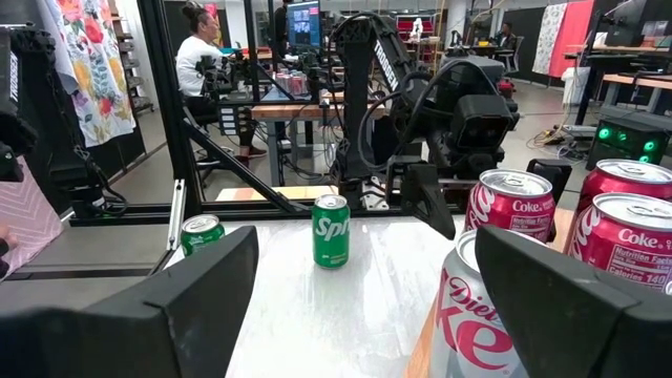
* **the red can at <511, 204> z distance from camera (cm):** 26
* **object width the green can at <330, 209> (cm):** 6
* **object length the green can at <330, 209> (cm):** 14
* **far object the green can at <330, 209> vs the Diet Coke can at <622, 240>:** green can
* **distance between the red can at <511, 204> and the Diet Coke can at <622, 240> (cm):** 7
